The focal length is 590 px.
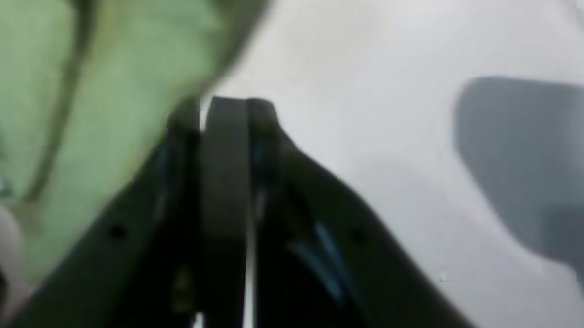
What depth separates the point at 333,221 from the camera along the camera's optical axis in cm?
8.4

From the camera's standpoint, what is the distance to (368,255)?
0.079 m

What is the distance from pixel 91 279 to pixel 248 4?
0.147 m

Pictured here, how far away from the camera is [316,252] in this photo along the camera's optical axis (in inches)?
3.22

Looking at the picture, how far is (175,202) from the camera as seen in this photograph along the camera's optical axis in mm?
89

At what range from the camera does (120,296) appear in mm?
69

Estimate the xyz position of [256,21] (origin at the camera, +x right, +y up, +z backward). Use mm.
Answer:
(-13, 48, -201)

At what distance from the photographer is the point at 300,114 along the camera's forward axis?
0.664ft

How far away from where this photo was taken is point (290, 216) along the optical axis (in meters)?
0.089

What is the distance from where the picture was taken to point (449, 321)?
69 millimetres

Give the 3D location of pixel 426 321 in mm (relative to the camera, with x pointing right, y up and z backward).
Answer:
(15, -18, -69)

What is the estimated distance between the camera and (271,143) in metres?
0.098

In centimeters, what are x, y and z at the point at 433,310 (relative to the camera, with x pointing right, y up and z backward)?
(1.7, -1.7, -7.1)
